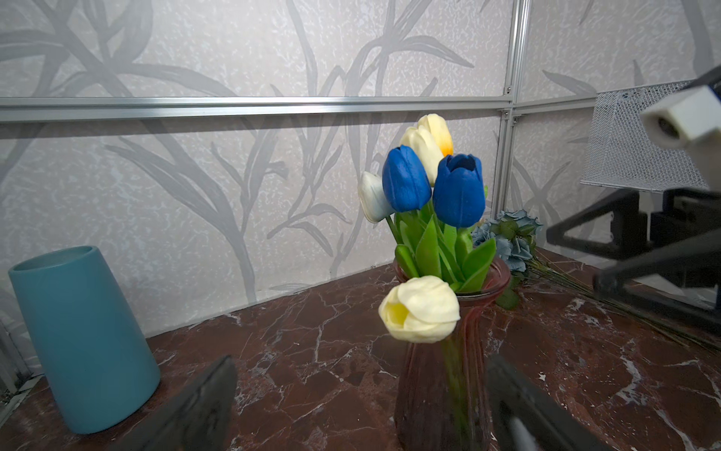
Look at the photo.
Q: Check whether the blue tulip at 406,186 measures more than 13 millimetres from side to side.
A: Yep
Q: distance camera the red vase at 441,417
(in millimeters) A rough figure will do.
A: ~241 millimetres
